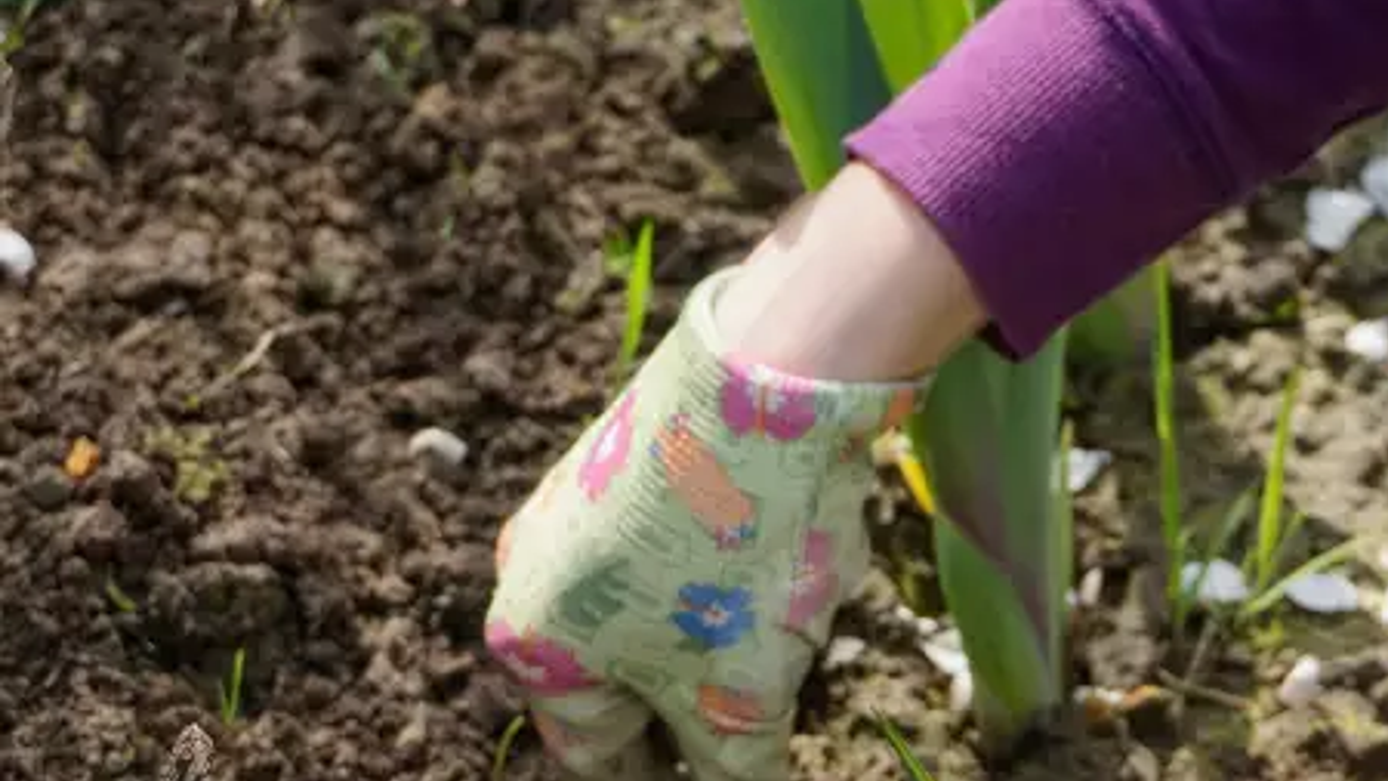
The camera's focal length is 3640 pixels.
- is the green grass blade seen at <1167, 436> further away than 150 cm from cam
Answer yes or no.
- no
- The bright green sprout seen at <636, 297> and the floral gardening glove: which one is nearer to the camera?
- the floral gardening glove
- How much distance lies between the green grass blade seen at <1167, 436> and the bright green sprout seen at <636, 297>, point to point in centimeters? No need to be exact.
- 18 cm
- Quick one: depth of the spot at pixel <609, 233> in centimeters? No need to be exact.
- 117 cm
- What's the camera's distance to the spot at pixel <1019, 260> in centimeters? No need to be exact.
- 92 cm
